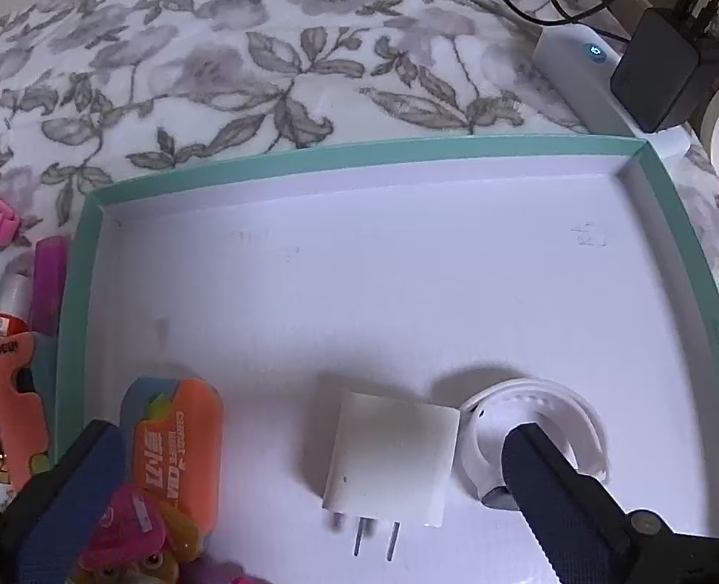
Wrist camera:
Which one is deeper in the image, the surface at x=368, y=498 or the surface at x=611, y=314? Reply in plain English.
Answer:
The farther one is the surface at x=611, y=314.
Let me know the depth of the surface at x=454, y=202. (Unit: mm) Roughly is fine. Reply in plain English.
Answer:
It's roughly 215 mm from the lens.
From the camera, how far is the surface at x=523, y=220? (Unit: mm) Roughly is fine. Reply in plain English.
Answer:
I'd estimate 213 mm.
